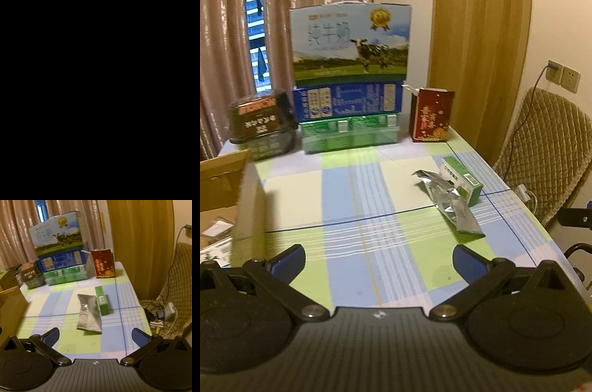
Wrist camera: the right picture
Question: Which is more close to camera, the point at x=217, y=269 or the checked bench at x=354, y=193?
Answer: The point at x=217, y=269 is closer.

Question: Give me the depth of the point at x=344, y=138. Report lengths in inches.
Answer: It's 22.6 in away.

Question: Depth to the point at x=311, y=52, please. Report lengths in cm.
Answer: Somewhere near 40.2 cm.

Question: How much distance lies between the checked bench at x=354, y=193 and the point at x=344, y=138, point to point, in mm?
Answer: roughly 180 mm

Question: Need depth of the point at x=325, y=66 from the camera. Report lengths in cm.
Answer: Roughly 43.6 cm from the viewpoint.

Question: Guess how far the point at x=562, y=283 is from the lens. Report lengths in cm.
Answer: Close to 6.7 cm.

